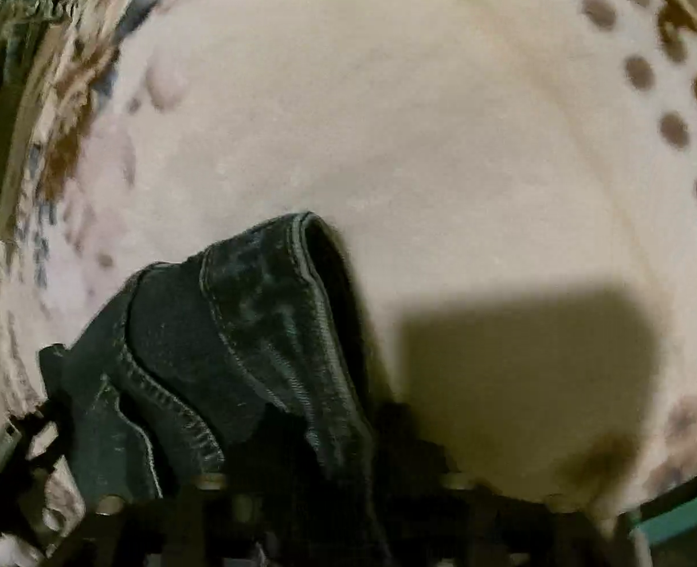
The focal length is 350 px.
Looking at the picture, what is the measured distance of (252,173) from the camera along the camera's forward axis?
11.1 centimetres

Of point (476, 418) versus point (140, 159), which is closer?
point (476, 418)

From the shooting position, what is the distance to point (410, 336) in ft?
0.322

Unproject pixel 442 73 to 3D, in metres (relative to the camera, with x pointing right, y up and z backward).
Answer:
(0.025, 0.057, -0.081)

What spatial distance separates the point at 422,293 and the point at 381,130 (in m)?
0.046

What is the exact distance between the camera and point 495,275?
3.31 inches

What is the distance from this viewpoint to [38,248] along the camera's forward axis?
0.235 meters

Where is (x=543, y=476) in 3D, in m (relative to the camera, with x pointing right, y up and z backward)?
(0.062, -0.058, -0.086)

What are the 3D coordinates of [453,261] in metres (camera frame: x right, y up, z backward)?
(0.027, 0.006, -0.088)

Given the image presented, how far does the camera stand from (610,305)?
0.239 ft

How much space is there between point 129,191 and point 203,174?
0.058 metres

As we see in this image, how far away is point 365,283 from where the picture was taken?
3.96 inches

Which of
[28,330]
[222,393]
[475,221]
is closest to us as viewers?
[475,221]

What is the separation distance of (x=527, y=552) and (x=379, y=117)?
0.384ft

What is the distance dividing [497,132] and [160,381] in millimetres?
151

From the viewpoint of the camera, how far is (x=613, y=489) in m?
0.075

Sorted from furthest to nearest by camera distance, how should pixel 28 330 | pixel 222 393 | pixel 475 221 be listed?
pixel 28 330
pixel 222 393
pixel 475 221

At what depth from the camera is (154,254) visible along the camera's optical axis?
0.140m

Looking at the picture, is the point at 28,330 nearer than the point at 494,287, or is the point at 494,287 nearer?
the point at 494,287

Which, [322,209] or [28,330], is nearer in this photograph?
[322,209]

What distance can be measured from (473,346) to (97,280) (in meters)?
0.200

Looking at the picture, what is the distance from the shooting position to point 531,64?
0.071 metres

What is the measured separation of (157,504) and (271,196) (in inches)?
3.71
